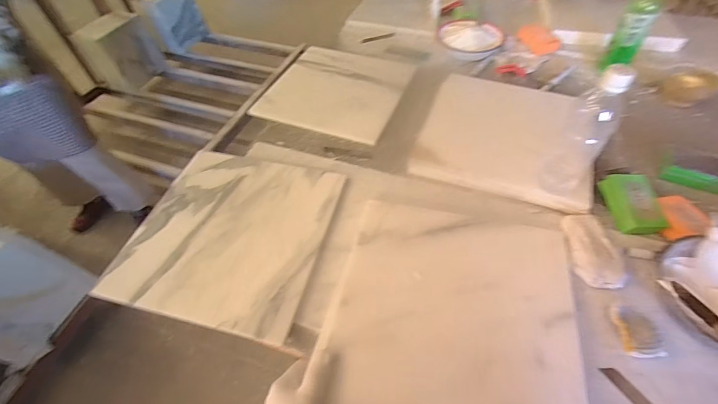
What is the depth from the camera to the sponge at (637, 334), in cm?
43.0
